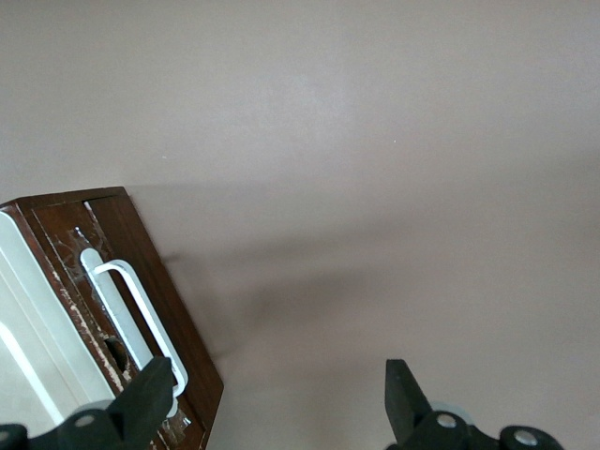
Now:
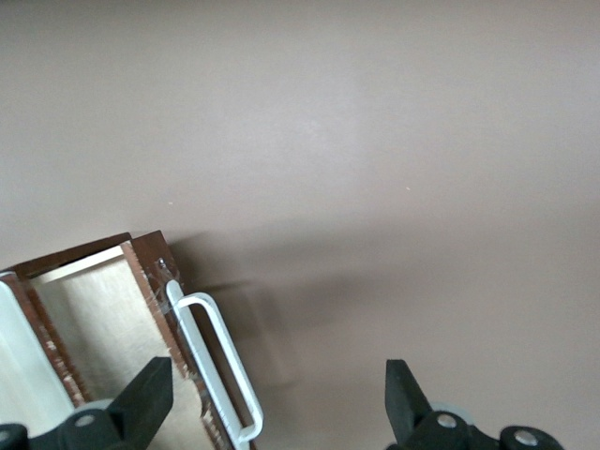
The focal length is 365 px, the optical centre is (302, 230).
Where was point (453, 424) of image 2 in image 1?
on the gripper
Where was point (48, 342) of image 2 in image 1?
[53, 272]
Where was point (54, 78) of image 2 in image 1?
[42, 28]
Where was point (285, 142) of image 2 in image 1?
[276, 95]
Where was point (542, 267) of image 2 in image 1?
[521, 219]
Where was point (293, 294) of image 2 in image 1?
[285, 247]
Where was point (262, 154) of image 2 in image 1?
[253, 107]
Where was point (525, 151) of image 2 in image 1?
[507, 105]
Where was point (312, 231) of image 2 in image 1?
[303, 184]
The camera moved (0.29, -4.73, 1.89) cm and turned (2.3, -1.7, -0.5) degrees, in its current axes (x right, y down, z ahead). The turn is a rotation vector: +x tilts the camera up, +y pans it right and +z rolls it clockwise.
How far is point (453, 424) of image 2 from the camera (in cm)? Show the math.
In image 1: it moves with the camera, so can't triangulate
Estimated depth ≈ 10.0 cm
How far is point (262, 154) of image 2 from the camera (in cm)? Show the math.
In image 1: (253, 107)
Lens distortion: small
Corrected for the turn = (253, 107) rotated by (-2.3, 1.7, 0.5) degrees = (266, 123)
Shift in y = 123 − 154 = -31 px
Pixels from centre = 123 − 230 = -107 px
Depth = (focal length × move down − pixels from centre × move ahead) / shift = (365 × (-4.73) − (-107) × 1.89) / (-31) = (-1726.45 − (-202.23)) / (-31) = -1524.22 / (-31) = 49.2 cm
